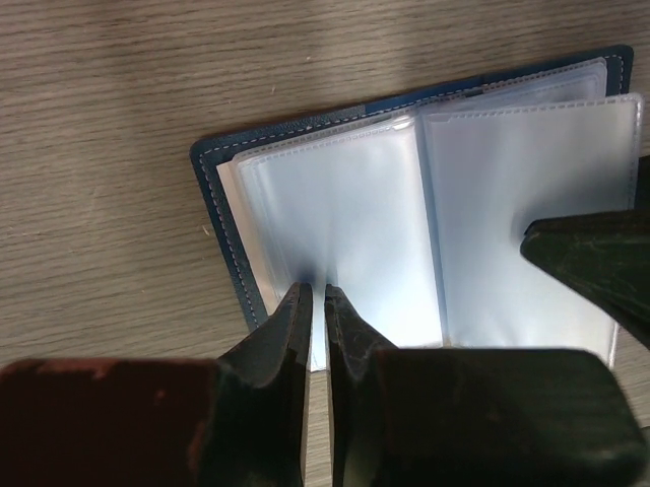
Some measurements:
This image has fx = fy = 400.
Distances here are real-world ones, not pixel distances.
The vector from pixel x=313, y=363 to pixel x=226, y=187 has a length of 0.083 metres.
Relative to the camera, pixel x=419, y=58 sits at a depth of 0.131 metres.
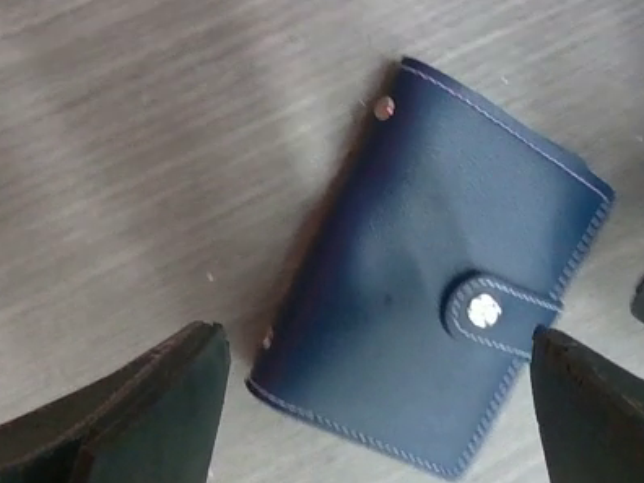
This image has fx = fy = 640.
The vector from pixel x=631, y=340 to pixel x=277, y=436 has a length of 0.129 metres.
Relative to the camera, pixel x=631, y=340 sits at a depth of 0.218 metres.
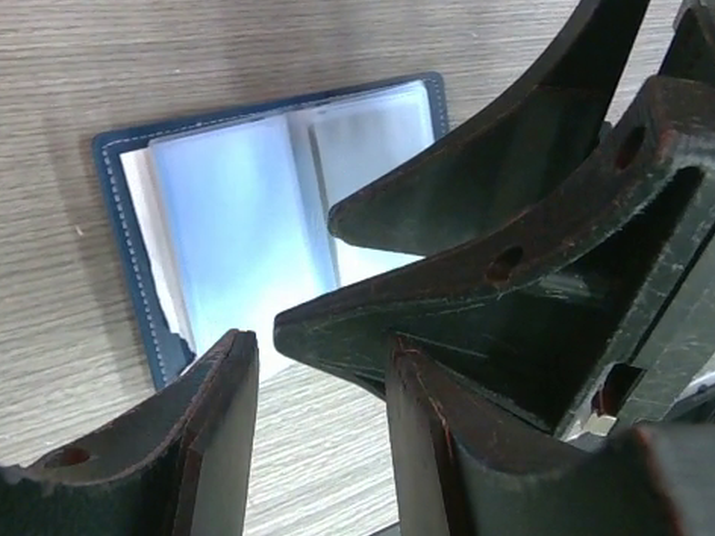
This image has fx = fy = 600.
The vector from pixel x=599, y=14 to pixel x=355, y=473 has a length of 0.217 metres.
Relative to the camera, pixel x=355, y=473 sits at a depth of 0.282 metres.
